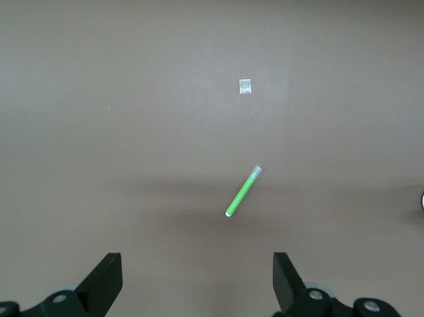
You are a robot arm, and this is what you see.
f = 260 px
> How far off are the gripper fingertips from the green pen at (243, 192)?
1: 41 centimeters
2: 19 centimeters
1
